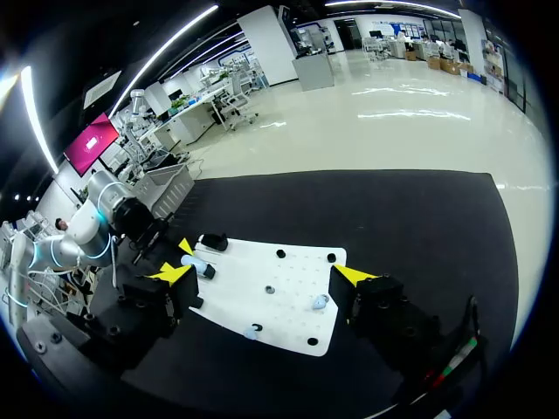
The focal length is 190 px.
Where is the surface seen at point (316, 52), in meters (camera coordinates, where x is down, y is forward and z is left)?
(-3.336, 2.953, -1.043)

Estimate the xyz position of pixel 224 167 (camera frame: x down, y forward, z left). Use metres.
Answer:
(-0.462, 2.236, 0.564)

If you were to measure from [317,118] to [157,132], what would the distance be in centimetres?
322.5

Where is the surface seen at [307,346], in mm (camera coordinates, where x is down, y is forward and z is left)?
(181, 178, -49)

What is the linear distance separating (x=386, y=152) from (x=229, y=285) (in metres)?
1.606

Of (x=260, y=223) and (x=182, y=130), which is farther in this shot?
(x=182, y=130)

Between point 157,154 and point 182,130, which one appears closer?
point 157,154

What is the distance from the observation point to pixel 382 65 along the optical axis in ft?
10.225

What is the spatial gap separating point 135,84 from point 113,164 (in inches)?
112.03

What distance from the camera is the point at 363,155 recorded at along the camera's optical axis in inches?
55.64

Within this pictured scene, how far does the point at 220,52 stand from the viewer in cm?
420.6

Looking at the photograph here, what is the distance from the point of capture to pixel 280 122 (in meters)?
2.530

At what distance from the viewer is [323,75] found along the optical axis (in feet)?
9.777

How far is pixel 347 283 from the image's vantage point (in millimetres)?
83

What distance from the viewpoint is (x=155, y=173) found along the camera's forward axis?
653 millimetres

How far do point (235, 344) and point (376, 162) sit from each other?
4.996 feet

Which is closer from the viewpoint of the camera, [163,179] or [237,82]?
[163,179]

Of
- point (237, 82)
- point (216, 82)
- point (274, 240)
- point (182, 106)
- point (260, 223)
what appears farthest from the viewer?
point (216, 82)

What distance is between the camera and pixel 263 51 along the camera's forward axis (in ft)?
11.471

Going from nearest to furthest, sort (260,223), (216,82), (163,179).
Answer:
1. (260,223)
2. (163,179)
3. (216,82)

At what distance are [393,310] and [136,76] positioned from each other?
211.67 inches

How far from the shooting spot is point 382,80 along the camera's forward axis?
2453mm

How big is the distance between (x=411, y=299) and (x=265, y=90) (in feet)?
17.997
